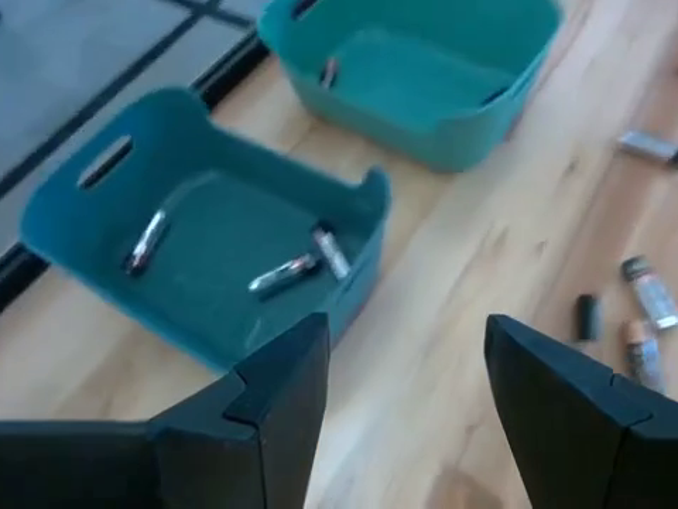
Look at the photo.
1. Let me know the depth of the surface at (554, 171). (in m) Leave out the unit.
0.339
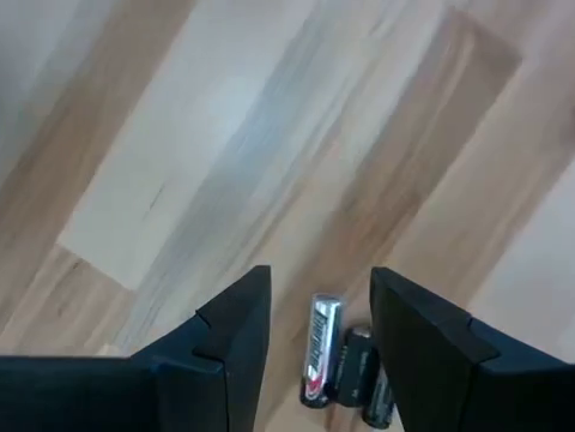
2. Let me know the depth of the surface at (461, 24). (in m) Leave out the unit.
0.164
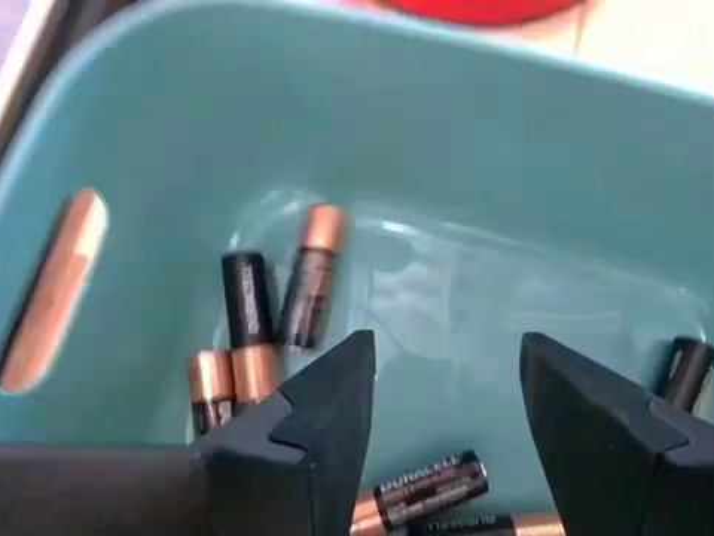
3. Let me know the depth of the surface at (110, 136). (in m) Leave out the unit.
0.112
